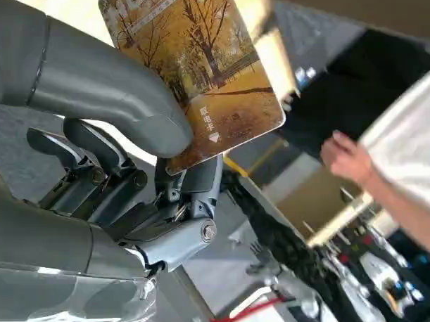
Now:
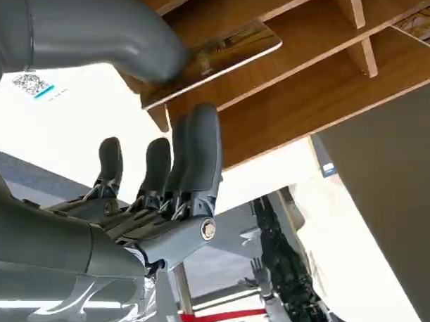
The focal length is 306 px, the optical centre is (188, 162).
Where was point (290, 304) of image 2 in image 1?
[299, 270]
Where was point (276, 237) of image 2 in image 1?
[263, 218]
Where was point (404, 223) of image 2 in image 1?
[387, 5]
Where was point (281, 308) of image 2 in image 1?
[294, 278]
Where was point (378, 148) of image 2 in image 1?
out of view
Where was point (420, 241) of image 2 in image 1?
[405, 6]
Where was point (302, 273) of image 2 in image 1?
[299, 242]
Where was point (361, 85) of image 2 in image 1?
out of view
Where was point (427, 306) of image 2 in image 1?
out of view
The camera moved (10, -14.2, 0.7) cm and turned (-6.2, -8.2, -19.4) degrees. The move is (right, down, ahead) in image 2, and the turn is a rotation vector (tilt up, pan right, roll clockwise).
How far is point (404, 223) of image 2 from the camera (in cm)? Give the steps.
In image 1: (387, 5)
Lens distortion: small
With the camera's turn undone = (387, 5) rotated by (6.2, 8.2, 19.4) degrees = (527, 37)
Disparity in y = 37 - 223 = -186 px
Pixels from centre = 37 - 162 = -125 px
Depth = (focal length * move down - pixels from centre * move ahead) / disparity = (306 * (-14.2) - (-125) * 0.7) / (-186) = (-4345.2 - (-87.5)) / (-186) = -4257.7 / (-186) = 22.9 cm
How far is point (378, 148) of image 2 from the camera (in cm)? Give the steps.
In image 1: out of view, so can't triangulate
Estimated depth ≈ 27.2 cm
